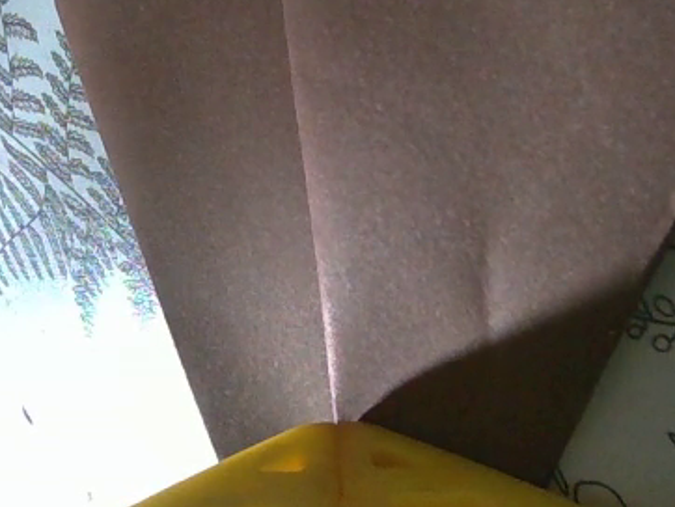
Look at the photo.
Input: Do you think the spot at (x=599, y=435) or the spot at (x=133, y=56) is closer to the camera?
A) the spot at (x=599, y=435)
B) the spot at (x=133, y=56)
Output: A) the spot at (x=599, y=435)
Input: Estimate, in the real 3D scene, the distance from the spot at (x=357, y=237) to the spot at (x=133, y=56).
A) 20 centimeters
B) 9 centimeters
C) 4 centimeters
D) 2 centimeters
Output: C) 4 centimeters
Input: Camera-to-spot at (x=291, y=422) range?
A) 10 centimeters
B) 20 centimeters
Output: A) 10 centimeters
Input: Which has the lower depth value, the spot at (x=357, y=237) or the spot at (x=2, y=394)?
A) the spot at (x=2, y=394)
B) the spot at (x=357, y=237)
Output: B) the spot at (x=357, y=237)
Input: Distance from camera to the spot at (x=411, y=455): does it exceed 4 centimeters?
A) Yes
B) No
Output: A) Yes
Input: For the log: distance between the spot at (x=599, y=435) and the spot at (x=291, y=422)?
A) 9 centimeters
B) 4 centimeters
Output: B) 4 centimeters
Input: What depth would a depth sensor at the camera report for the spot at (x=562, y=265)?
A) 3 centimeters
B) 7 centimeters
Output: B) 7 centimeters
